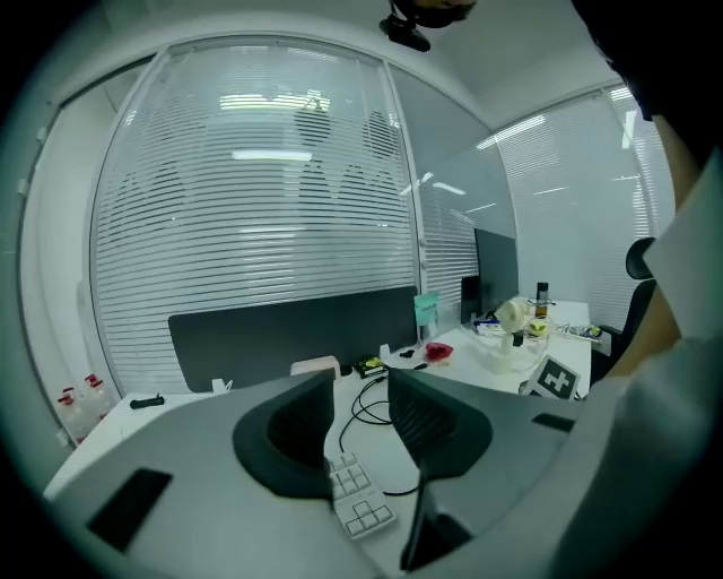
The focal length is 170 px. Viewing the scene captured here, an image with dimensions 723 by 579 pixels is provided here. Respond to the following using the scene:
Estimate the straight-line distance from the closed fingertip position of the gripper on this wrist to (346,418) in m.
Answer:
0.396

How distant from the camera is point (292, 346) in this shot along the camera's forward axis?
1.507 feet

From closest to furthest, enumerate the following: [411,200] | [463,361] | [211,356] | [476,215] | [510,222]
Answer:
[211,356] < [463,361] < [411,200] < [476,215] < [510,222]

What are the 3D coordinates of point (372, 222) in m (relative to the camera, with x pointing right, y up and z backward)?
(0.040, 0.252, -0.632)

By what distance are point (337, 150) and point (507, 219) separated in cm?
152.6

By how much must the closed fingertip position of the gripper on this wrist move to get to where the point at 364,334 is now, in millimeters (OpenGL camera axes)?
(1, -107, -461)

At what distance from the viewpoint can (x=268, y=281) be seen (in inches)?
18.94

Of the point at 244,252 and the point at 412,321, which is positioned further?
the point at 412,321

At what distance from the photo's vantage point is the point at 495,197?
3.577ft

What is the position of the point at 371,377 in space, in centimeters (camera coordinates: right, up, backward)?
(3.1, -29.6, -52.3)

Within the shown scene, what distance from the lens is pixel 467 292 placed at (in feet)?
2.687

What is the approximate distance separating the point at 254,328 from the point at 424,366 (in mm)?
556

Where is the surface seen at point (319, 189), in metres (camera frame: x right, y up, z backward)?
(-0.151, 0.347, -0.546)

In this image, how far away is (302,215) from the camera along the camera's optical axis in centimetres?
52.4

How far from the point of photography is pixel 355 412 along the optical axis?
393mm

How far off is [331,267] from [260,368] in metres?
0.381

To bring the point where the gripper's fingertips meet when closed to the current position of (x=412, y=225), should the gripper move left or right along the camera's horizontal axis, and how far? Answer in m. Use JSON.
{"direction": "right", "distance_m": 0.219}

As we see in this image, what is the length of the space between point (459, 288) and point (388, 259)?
1.539 ft

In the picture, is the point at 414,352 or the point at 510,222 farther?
the point at 510,222

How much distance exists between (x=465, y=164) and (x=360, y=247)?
106.2cm

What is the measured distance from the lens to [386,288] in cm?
62.6

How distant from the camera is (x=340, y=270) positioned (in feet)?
1.901

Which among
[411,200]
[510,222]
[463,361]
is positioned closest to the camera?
[463,361]

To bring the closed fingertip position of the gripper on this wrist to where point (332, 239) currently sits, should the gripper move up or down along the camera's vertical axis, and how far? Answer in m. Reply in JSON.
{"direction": "up", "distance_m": 0.219}

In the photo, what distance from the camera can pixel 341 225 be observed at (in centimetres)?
58.2

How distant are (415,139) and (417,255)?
2.169ft

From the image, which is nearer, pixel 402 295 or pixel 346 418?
pixel 346 418
